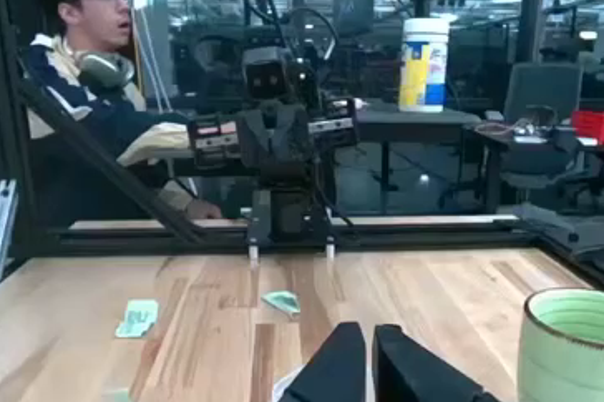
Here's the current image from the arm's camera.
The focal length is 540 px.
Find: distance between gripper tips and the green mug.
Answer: 0.246 meters
